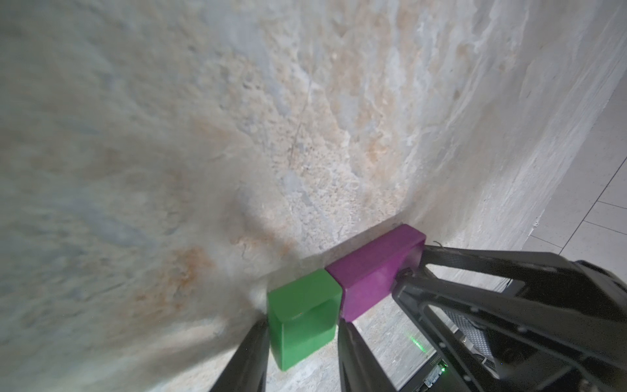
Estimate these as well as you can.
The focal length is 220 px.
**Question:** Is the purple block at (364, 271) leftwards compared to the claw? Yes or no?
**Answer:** no

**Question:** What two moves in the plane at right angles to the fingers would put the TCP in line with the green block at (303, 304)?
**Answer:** left 0.1 cm, up 1.8 cm

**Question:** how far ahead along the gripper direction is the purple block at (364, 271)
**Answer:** about 1.3 cm

